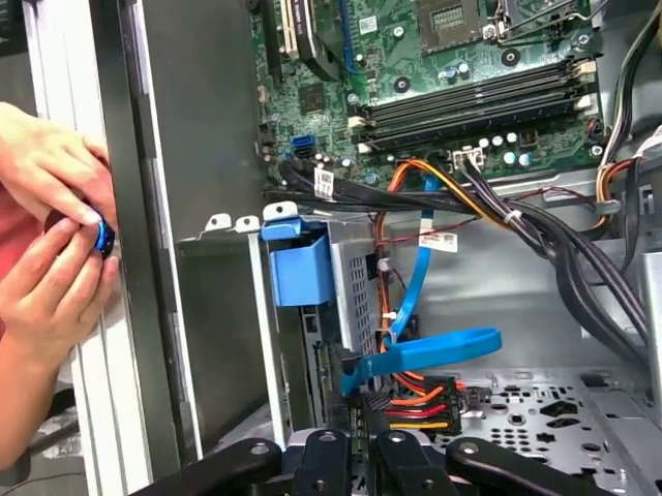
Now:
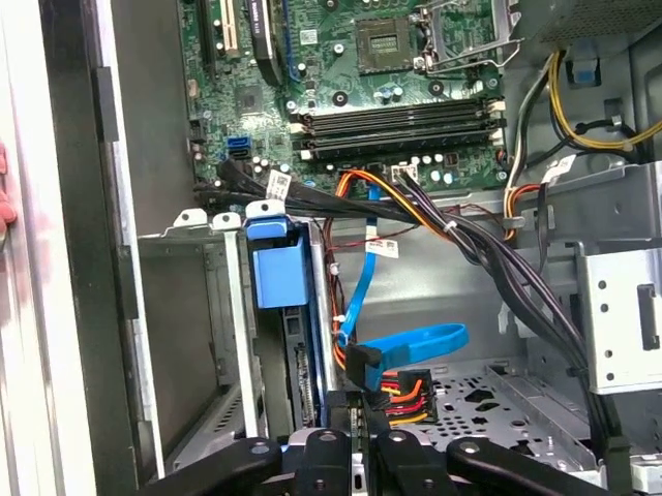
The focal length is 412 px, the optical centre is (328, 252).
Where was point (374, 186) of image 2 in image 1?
[431, 175]
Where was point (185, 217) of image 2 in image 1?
[214, 222]
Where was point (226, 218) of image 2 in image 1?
[246, 221]
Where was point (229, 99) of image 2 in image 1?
[294, 100]
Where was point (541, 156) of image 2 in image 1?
[655, 121]
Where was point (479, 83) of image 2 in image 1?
[564, 43]
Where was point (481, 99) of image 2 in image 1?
[565, 63]
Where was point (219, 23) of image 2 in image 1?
[281, 27]
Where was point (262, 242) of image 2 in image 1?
[279, 243]
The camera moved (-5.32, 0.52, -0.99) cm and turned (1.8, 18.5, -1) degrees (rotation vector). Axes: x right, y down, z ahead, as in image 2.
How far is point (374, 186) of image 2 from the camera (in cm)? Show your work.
In image 1: (431, 175)
Lens distortion: small
Corrected for the turn = (431, 175) rotated by (-1.8, -18.5, 1) degrees = (297, 191)
Disparity in x = 297 - 374 = -77 px
Pixels from centre = 297 - 328 = -31 px
Depth = (focal length · move right - pixels from centre · move ahead) / disparity = (412 · (-5.32) - (-31) · (-0.99)) / (-77) = (-2191.84 - 30.69) / (-77) = -2222.53 / (-77) = 28.9 cm
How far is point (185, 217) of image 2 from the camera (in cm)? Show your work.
In image 1: (214, 222)
Lens distortion: small
Corrected for the turn = (214, 222) rotated by (-1.8, -18.5, 1) degrees = (51, 228)
Disparity in x = 51 - 185 = -134 px
Pixels from centre = 51 - 328 = -277 px
Depth = (focal length · move right - pixels from centre · move ahead) / disparity = (412 · (-5.32) - (-277) · (-0.99)) / (-134) = (-2191.84 - 274.23) / (-134) = -2466.07 / (-134) = 18.4 cm
